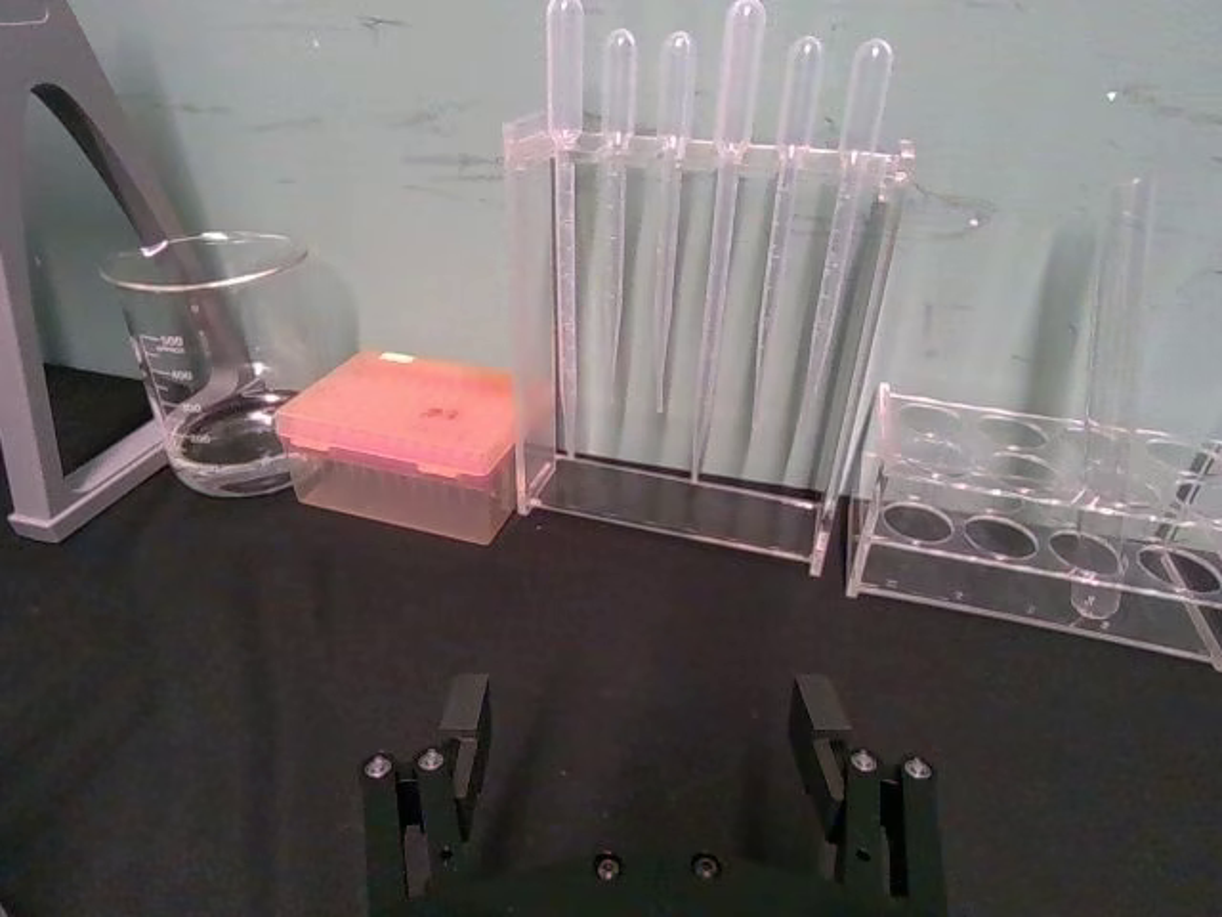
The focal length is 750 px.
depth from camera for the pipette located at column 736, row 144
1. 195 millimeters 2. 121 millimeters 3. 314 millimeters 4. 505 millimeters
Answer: 3. 314 millimeters
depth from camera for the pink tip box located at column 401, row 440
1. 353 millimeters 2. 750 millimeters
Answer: 1. 353 millimeters
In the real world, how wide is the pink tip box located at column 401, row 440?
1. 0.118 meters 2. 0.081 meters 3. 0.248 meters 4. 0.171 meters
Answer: 1. 0.118 meters
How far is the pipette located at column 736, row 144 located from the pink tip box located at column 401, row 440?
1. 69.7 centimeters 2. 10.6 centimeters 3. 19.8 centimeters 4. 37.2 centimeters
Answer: 3. 19.8 centimeters
